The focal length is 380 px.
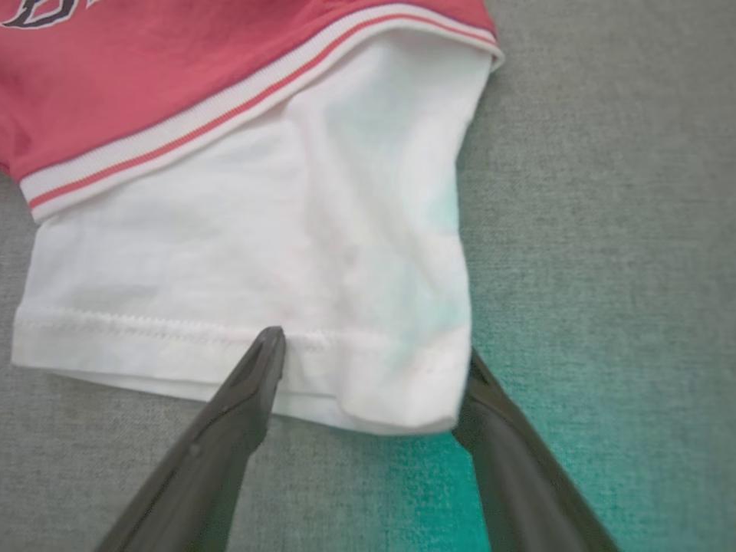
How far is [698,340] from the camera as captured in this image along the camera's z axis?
0.316 ft

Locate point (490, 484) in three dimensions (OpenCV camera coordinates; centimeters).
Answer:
(2.3, 3.9, 6.7)

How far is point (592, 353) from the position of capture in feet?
0.319

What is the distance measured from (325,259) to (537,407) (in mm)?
66

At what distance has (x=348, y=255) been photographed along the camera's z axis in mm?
92

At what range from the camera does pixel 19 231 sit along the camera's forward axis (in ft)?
0.415

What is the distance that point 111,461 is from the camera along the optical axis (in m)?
0.097

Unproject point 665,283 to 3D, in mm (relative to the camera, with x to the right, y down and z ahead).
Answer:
(80, 2, 103)

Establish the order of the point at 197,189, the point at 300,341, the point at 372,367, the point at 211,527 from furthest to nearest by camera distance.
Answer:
the point at 197,189 > the point at 300,341 > the point at 372,367 > the point at 211,527

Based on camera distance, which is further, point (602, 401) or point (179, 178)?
point (179, 178)

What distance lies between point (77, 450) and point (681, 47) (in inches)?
9.37

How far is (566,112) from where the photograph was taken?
12.9cm

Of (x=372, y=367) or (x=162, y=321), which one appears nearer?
(x=372, y=367)

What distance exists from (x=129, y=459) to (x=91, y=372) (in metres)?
0.028

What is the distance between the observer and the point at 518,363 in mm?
98

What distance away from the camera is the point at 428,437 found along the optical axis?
0.093 metres

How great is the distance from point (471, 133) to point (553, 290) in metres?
0.058

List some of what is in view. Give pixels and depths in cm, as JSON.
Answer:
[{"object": "white sleeve", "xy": [246, 229], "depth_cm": 11.4}]
